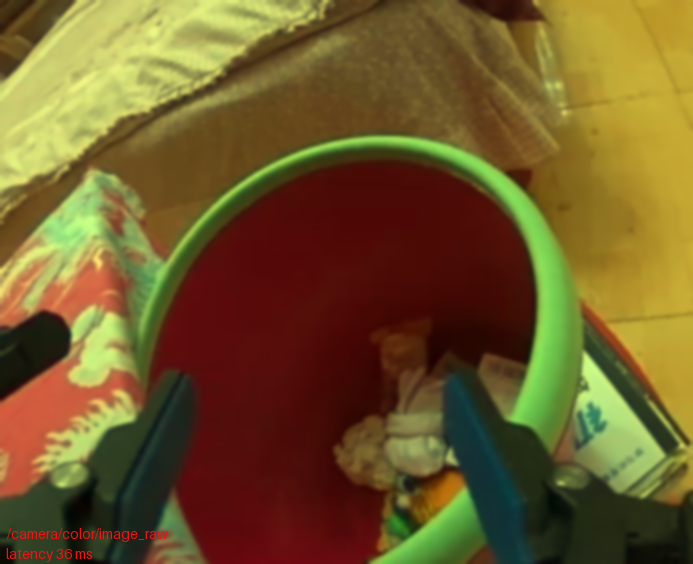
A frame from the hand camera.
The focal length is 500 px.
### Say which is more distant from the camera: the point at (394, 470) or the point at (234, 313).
point at (394, 470)

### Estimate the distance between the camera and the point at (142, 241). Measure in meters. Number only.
0.397

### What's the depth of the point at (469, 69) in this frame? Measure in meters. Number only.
0.564

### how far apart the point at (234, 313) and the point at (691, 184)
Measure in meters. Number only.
0.788

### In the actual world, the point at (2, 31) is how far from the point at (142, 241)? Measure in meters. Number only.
2.466

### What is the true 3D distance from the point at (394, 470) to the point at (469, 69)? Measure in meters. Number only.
0.463

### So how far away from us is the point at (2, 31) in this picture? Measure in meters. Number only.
1.857

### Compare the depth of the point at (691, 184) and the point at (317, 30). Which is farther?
point at (691, 184)

